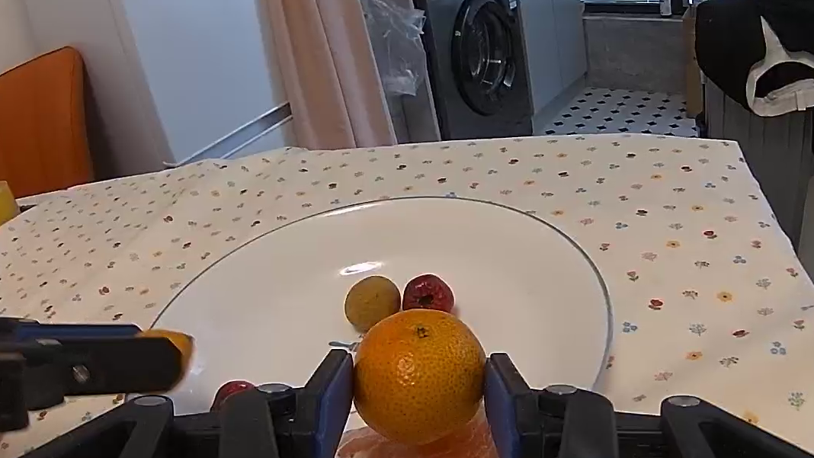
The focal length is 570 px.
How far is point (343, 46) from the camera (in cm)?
126.6
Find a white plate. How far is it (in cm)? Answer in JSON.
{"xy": [263, 314], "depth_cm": 28.6}
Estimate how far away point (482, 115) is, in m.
1.896
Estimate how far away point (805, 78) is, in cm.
81.4
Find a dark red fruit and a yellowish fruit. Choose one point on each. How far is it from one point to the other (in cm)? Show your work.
Dark red fruit: at (424, 293), depth ≈ 25.9 cm
Yellowish fruit: at (420, 362), depth ≈ 12.9 cm
Offset across the image ≈ 0.2 cm
Depth offset = 25.9 - 12.9 = 13.0 cm
Distance = sqrt(offset across the image^2 + depth offset^2) = sqrt(0.2^2 + 13.0^2) = 13.0 cm
